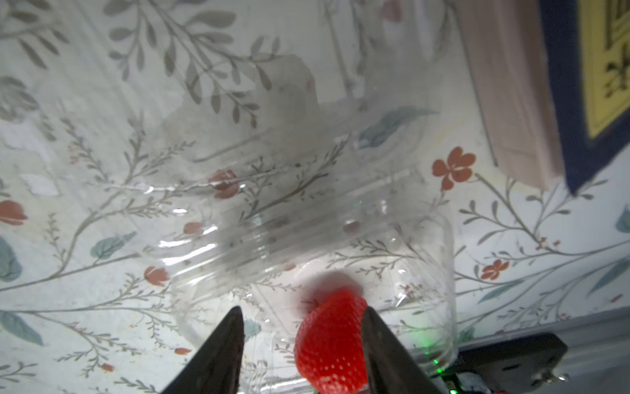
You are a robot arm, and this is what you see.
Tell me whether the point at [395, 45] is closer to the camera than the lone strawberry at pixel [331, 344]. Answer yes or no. Yes
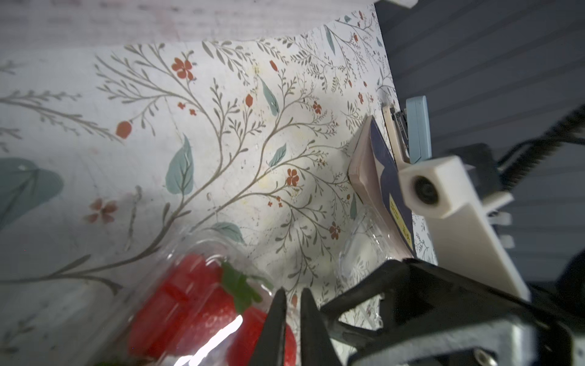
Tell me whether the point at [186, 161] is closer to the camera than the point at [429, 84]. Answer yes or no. Yes
